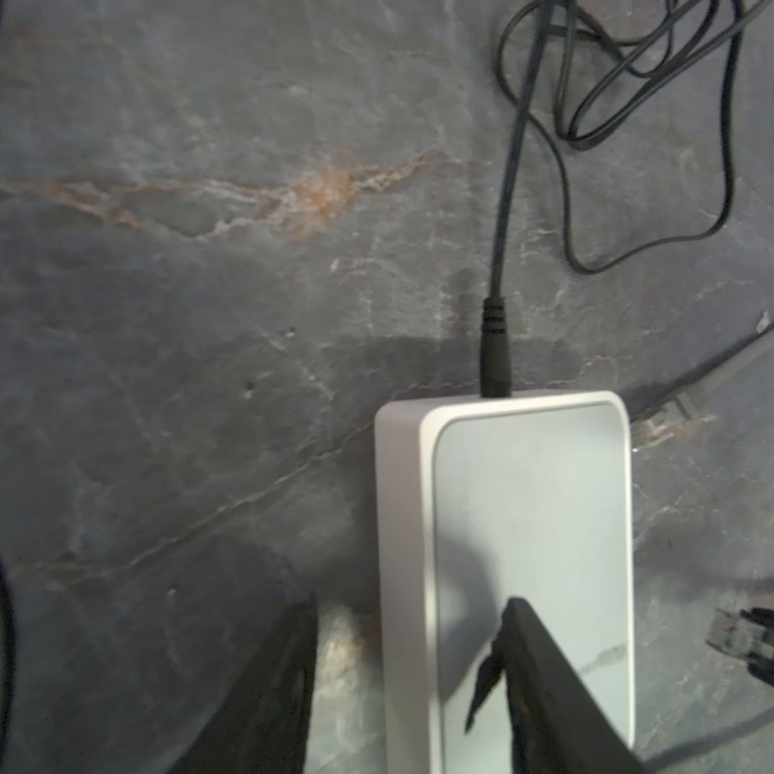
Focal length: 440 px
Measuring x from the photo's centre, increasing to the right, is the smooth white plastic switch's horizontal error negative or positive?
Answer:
Positive.
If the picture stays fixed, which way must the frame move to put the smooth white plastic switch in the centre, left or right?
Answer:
Right.
